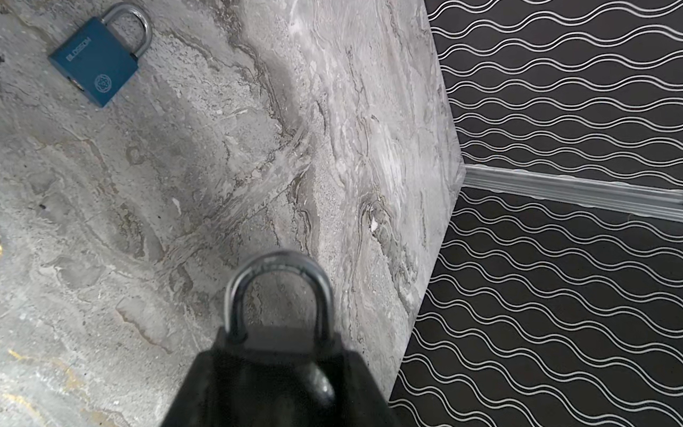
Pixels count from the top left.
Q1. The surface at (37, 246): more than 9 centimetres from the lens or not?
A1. Yes.

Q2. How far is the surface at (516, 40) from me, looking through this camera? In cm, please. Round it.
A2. Roughly 61 centimetres.

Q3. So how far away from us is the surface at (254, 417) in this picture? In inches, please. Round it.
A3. 3 inches, roughly.

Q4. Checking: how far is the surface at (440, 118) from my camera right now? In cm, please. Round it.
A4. It's about 69 centimetres away.

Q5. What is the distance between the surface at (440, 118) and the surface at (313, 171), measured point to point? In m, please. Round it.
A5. Just about 0.38 metres.

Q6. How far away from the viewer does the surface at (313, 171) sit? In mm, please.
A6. It's 399 millimetres away.

